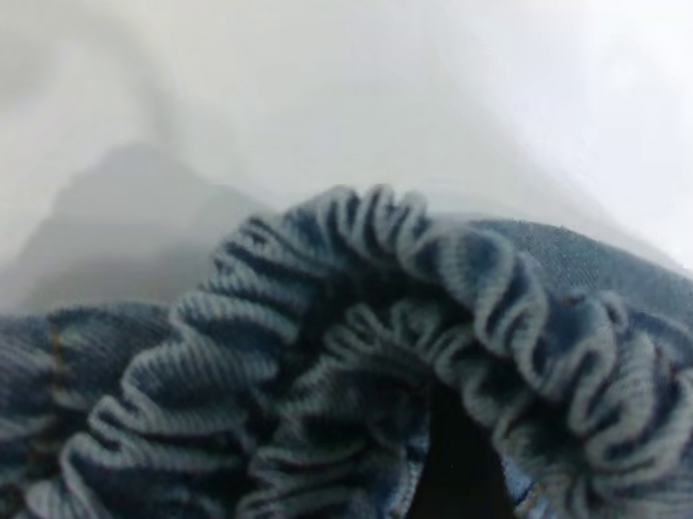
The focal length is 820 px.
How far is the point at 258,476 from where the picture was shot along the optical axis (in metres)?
0.097

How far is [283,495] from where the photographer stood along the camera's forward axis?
9.7 centimetres

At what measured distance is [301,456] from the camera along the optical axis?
0.102 metres

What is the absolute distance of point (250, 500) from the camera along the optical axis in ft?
0.304
